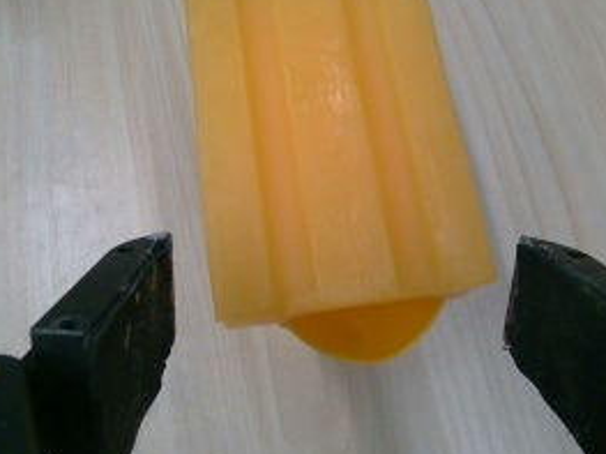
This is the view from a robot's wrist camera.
Query: How far off is the point at 74,88 from whoever took this picture? (in metres) Digits only.
Result: 0.235
Query: From the viewpoint of this shot, is the point at 597,390 under 0.1 metres away? (yes/no)
Result: Yes
Query: From this vantage point, how far off is the point at 187,346? (in metres) Digits only.
Result: 0.202
